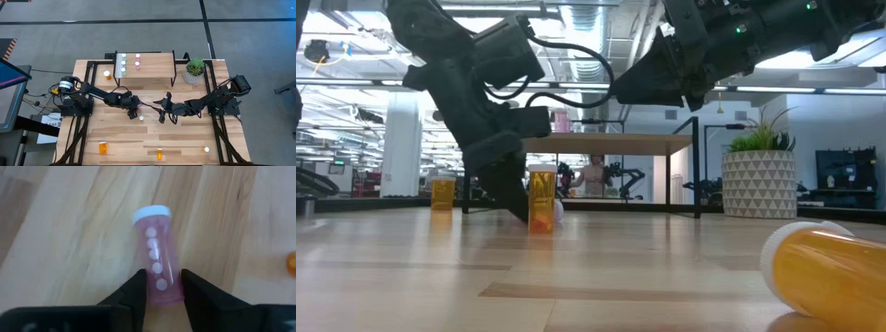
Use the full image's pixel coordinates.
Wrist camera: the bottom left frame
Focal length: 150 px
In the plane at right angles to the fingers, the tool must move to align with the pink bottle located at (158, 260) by 0.2 inches to the left and 0.6 inches up.
